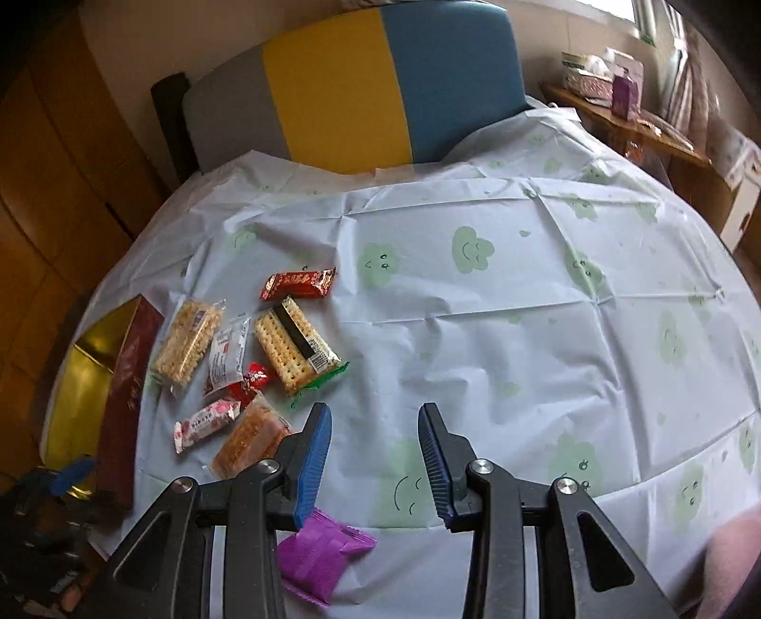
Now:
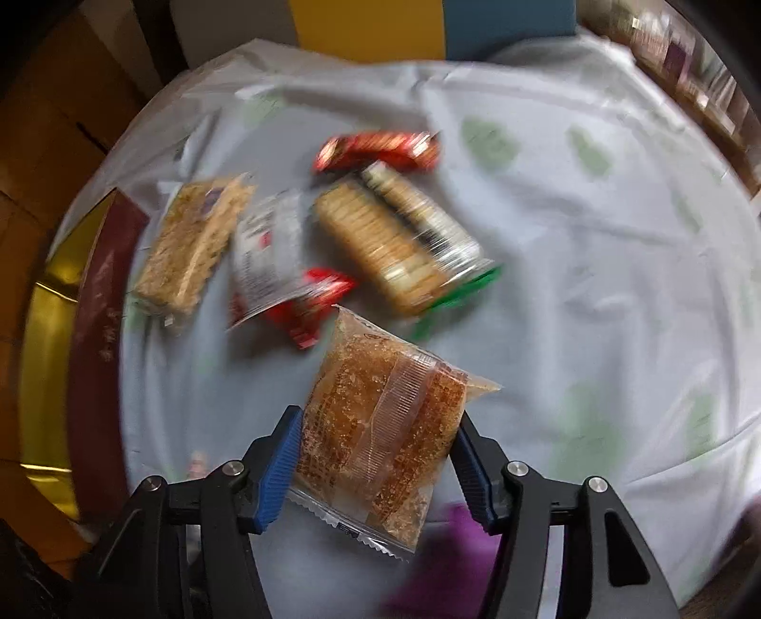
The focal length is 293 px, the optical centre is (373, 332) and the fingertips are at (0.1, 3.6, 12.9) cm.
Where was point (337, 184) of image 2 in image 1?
[266, 313]
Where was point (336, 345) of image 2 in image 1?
[247, 411]
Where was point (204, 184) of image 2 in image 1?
[196, 304]
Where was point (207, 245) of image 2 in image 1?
[195, 347]
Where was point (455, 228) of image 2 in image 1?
[323, 339]
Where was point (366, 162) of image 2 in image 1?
[289, 294]
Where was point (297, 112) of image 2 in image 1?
[259, 246]
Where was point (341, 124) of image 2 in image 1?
[284, 257]
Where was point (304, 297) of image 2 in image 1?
[243, 381]
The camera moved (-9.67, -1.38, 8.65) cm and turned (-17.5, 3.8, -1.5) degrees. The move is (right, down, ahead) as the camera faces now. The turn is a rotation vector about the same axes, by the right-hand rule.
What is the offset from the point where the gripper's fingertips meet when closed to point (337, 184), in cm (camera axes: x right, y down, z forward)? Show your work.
In image 1: (266, 313)
Lens distortion: large, but it has little effect on this depth
Without the rotation = (266, 313) rotated by (17.5, -3.8, 1.5) degrees = (236, 213)
Disparity in x = 236 - 337 = -101 px
Pixels from centre = 236 - 373 = -137 px
Depth = (focal length · move right - pixels from centre · move ahead) / disparity = (293 · (-9.67) - (-137) · 8.65) / (-101) = (-2833.31 - (-1185.05)) / (-101) = -1648.26 / (-101) = 16.3 cm
Right of the camera ≈ -2.2 cm
Down from the camera ≈ -9.1 cm
Offset = (right, down, depth) - fingertips = (-2.2, -9.1, 16.3) - (0.1, 3.6, 12.9) = (-2.3, -12.7, 3.4) cm
Between the fingers? no
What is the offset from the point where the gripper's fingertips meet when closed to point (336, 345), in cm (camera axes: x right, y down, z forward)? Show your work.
In image 1: (247, 411)
Lens distortion: too large to triangulate
Depth ≈ 12.0 cm
Right of the camera = (x - centre x) · depth / focal length = (336 - 373) · 12.0 / 293 = -1.5 cm
Down from the camera = (y - centre y) · depth / focal length = (345 - 332) · 12.0 / 293 = 0.5 cm
Offset = (right, down, depth) - fingertips = (-1.5, 0.5, 12.0) - (0.1, 3.6, 12.9) = (-1.6, -3.1, -0.9) cm
Between the fingers? no
